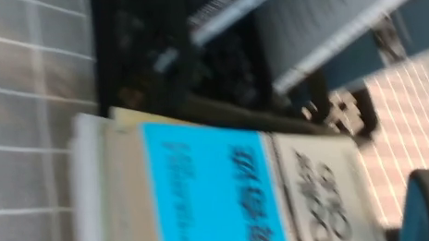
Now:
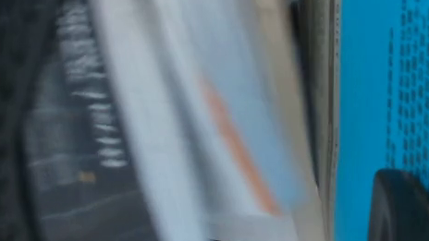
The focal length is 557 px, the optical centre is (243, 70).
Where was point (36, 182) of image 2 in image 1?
out of view
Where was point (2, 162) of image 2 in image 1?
out of view
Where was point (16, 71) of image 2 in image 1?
out of view
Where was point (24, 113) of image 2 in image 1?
out of view
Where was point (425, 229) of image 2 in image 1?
on the gripper
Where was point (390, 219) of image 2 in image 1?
on the gripper
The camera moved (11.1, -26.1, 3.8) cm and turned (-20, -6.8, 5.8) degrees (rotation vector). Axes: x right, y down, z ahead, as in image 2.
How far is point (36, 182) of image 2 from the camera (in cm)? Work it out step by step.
Same point in image 1: out of view, so can't triangulate
Estimated depth ≈ 29.5 cm
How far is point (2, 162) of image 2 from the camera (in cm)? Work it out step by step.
Same point in image 1: out of view, so can't triangulate
Estimated depth ≈ 32.3 cm
